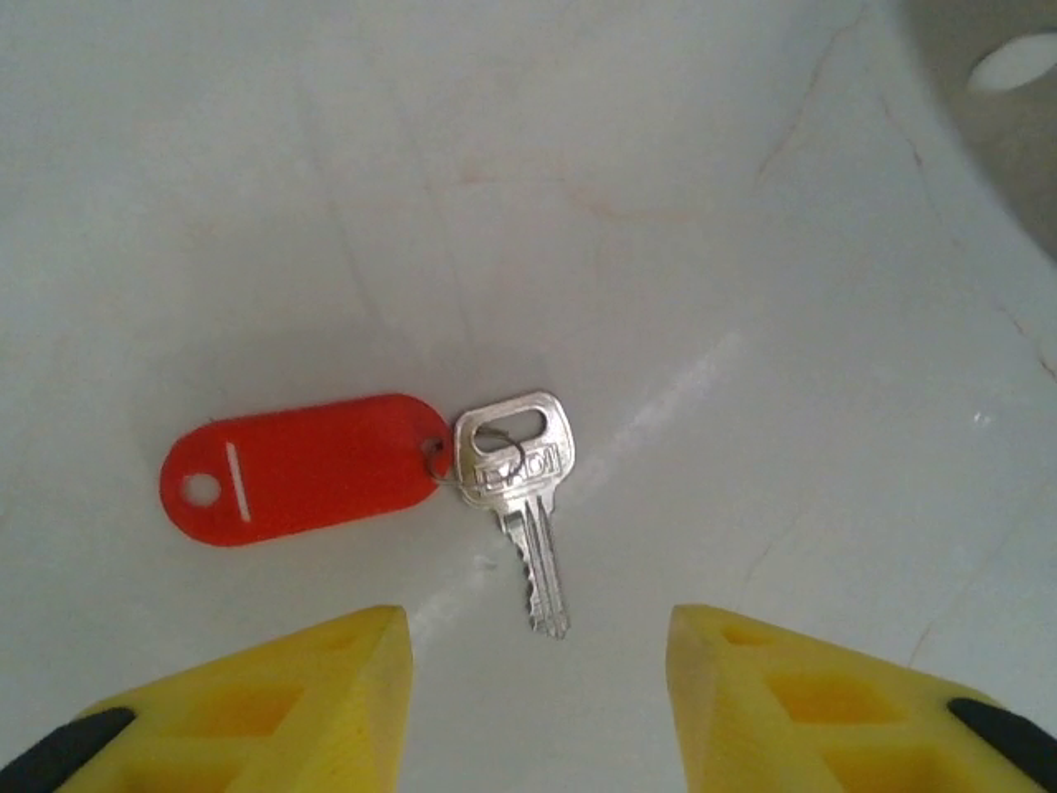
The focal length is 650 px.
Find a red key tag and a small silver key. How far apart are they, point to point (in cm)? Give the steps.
Red key tag: pixel (248, 479), depth: about 11.1 cm
Small silver key: pixel (512, 479), depth: about 12.8 cm
Gap in the image plane: about 4.5 cm
Depth gap = 12.8 - 11.1 = 1.7 cm
Total distance = sqrt(gap in the image plane^2 + depth gap^2) = sqrt(4.5^2 + 1.7^2) = 4.8 cm
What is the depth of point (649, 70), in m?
0.124
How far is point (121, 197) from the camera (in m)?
0.099
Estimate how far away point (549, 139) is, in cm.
12.0
